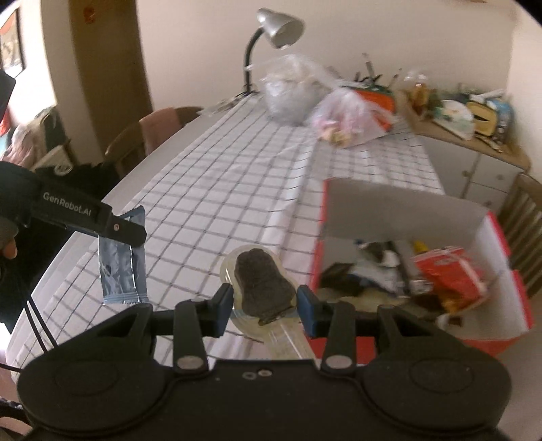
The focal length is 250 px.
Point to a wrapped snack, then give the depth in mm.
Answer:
(262,285), 146 mm

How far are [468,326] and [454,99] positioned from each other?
3.151ft

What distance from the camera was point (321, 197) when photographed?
0.465 m

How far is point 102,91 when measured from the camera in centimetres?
165.0

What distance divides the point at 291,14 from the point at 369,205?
0.959 metres

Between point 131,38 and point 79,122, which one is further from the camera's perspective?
point 131,38

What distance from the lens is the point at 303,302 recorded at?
114mm

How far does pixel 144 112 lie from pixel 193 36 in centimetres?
171.7

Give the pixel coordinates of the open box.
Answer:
(487, 257)

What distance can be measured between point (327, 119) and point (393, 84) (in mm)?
550

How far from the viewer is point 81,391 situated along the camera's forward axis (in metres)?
0.036

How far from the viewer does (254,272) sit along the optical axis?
0.150 meters

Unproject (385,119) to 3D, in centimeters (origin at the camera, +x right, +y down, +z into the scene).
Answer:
(32.1, -30.2, 58.4)

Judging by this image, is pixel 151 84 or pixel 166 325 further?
pixel 151 84

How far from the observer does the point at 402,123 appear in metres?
0.752

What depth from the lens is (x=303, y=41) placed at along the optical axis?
2.724 ft

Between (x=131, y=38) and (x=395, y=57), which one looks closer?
(x=395, y=57)

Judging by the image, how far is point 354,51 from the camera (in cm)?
80.6

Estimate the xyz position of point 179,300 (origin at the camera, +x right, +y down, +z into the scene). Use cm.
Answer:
(-12.0, 9.5, 32.3)
